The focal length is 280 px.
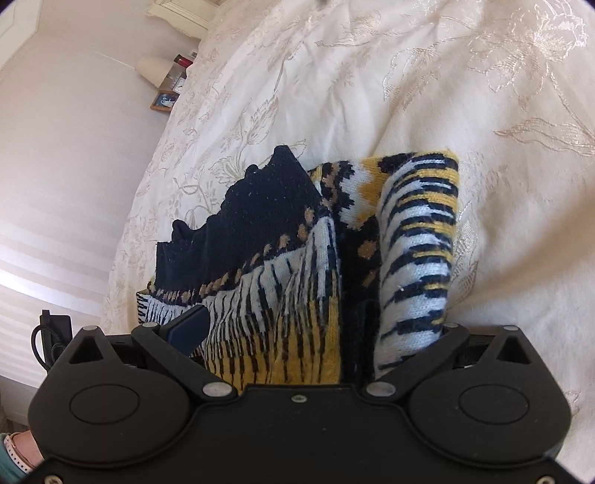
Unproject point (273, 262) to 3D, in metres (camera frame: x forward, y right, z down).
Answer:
(0.180, -0.018, 0.010)

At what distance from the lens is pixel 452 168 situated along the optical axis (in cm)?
9.8

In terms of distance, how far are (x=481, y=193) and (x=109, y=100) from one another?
2.017m

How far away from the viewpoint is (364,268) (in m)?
0.135

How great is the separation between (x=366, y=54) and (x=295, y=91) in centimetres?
8.6

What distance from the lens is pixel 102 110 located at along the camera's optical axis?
4.173ft

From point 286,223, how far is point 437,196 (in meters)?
0.113

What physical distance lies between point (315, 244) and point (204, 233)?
0.194 meters

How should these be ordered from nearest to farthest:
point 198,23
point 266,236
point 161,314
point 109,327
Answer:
point 266,236 → point 161,314 → point 109,327 → point 198,23

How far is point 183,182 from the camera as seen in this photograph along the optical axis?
388 mm

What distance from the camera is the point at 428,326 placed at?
8.4 centimetres

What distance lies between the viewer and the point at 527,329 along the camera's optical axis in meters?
0.074

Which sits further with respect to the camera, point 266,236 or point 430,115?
point 266,236

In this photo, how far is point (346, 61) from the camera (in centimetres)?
19.1

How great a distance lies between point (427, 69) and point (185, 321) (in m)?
0.191

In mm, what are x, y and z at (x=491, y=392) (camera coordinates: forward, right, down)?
(49, 46, 36)

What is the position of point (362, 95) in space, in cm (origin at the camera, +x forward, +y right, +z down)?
(17.1, 4.2, -10.5)

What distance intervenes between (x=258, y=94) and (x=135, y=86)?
6.067ft

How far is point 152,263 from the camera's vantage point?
42.6 centimetres

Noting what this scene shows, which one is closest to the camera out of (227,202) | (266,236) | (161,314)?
(266,236)

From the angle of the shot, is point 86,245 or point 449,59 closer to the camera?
point 449,59

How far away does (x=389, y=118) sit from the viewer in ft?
0.504

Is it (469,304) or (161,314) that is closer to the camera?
(469,304)
